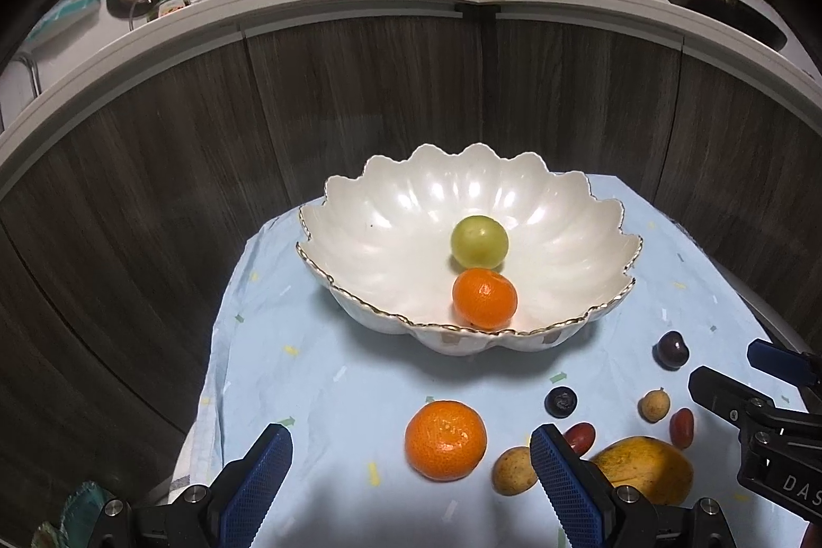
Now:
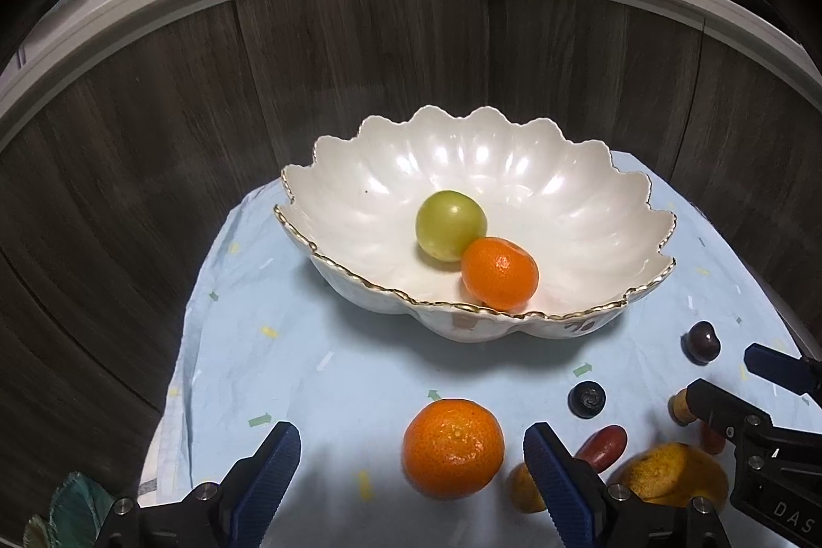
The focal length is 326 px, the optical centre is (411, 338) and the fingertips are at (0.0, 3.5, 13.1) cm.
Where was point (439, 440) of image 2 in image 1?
[432, 431]
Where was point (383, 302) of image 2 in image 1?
[388, 324]
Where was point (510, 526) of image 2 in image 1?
[493, 505]
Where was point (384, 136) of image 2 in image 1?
[386, 175]
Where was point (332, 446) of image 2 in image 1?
[346, 442]
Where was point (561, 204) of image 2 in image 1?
[543, 233]
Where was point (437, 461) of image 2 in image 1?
[431, 447]
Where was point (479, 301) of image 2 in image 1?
[466, 321]
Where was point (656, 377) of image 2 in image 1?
[627, 382]
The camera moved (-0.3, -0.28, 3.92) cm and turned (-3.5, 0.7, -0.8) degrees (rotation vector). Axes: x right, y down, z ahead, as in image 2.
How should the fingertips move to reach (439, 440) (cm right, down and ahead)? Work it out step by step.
Match in image 1: (432, 431)
Lens distortion: small
Corrected for the turn = (432, 431) rotated by (3.5, -0.7, 0.8) degrees = (427, 410)
Parallax in y = 410 - 440 = -30 px
Pixels from centre = 410 - 338 = 72 px
Depth = (focal length * move down - pixels from centre * move ahead) / parallax = (326 * (-0.28) - 72 * 3.92) / (-30) = (-91.28 - 282.24) / (-30) = -373.52 / (-30) = 12.5 cm
Right of the camera = (x - centre x) * depth / focal length = (439 - 411) * 12.5 / 326 = 1.1 cm
Down from the camera = (y - centre y) * depth / focal length = (440 - 338) * 12.5 / 326 = 3.9 cm
From the fingertips = (right, down, depth) - fingertips = (1.1, 3.9, 12.5) - (0.0, 3.5, 13.1) = (1.1, 0.4, -0.6) cm
Between the fingers? yes
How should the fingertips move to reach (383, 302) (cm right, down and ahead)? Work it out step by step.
Match in image 1: (388, 324)
Lens distortion: small
Corrected for the turn = (388, 324) rotated by (3.5, -0.7, 0.8) degrees = (384, 304)
Parallax in y = 304 - 302 = 2 px, too small to triangulate
Depth ≈ 14.6 cm
Right of the camera = (x - centre x) * depth / focal length = (383 - 411) * 14.6 / 326 = -1.3 cm
Down from the camera = (y - centre y) * depth / focal length = (302 - 338) * 14.6 / 326 = -1.6 cm
From the fingertips = (right, down, depth) - fingertips = (-1.3, -1.6, 14.6) - (0.0, 3.5, 13.1) = (-1.3, -5.1, 1.5) cm
Between the fingers? no
